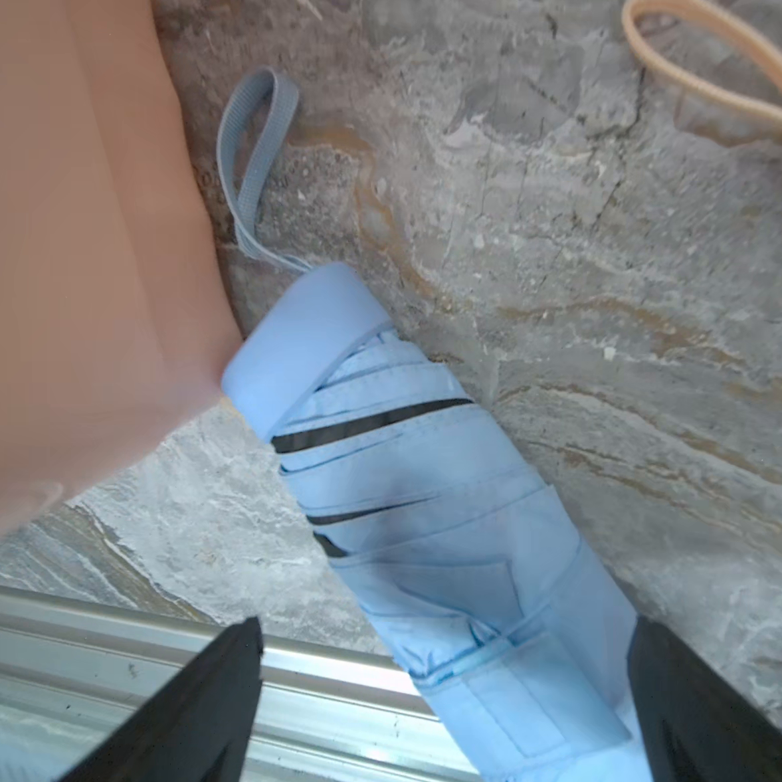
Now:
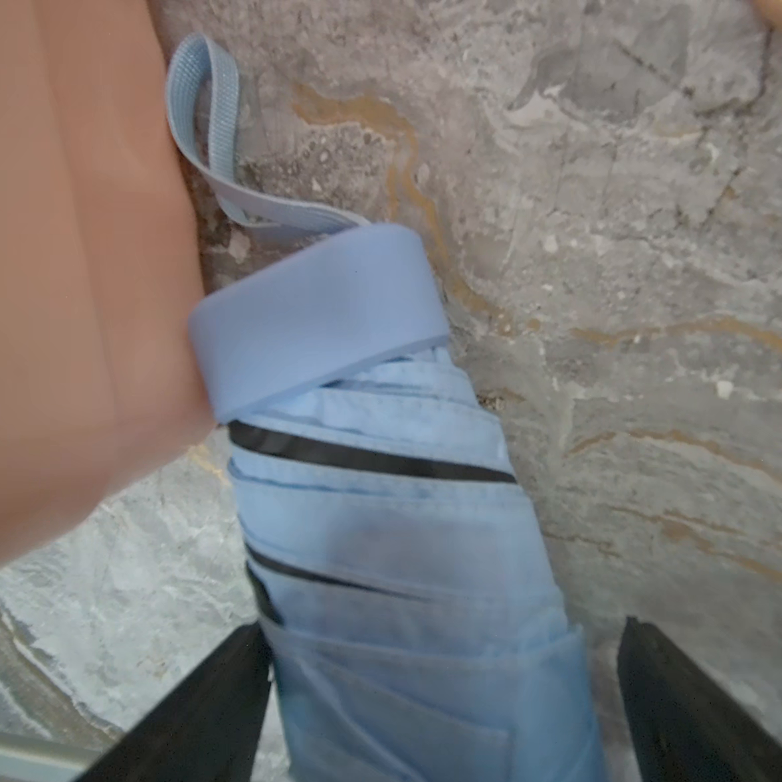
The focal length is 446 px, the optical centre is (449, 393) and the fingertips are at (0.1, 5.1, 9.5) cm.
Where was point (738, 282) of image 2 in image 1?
[619, 271]
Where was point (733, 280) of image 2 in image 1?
[615, 269]
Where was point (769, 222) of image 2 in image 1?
[642, 224]
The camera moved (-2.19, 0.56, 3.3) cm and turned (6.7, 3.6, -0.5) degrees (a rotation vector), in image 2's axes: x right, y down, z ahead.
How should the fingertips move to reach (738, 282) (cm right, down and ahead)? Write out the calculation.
Match in image 1: (619, 271)
Lens distortion: small
With the camera's turn undone = (619, 271) rotated by (-6.7, -3.6, 0.5) degrees = (585, 329)
Disparity in x = 585 - 738 = -153 px
Pixels from centre = 585 - 449 = 136 px
Depth = (focal length * move right - pixels from centre * move ahead) / disparity = (446 * (-2.19) - 136 * 3.3) / (-153) = (-976.74 - 448.8) / (-153) = -1425.54 / (-153) = 9.3 cm
Right of the camera = (x - centre x) * depth / focal length = (738 - 449) * 9.3 / 446 = 6.0 cm
Down from the camera = (y - centre y) * depth / focal length = (282 - 393) * 9.3 / 446 = -2.3 cm
From the fingertips = (right, down, depth) - fingertips = (6.0, -2.3, 9.3) - (0.1, 5.1, 9.5) = (5.9, -7.4, -0.2) cm
Would closing now pinch that exact spot? no
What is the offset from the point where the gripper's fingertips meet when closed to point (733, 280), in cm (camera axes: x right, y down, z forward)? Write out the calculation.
Match in image 1: (615, 269)
Lens distortion: small
With the camera's turn undone = (615, 269) rotated by (-6.7, -3.6, 0.5) degrees = (581, 327)
Disparity in x = 581 - 733 = -152 px
Pixels from centre = 581 - 449 = 132 px
Depth = (focal length * move right - pixels from centre * move ahead) / disparity = (446 * (-2.19) - 132 * 3.3) / (-152) = (-976.74 - 435.6) / (-152) = -1412.34 / (-152) = 9.3 cm
Right of the camera: about 5.9 cm
Down from the camera: about -2.2 cm
From the fingertips = (right, down, depth) - fingertips = (5.9, -2.2, 9.3) - (0.1, 5.1, 9.5) = (5.8, -7.3, -0.2) cm
Would closing now pinch that exact spot? no
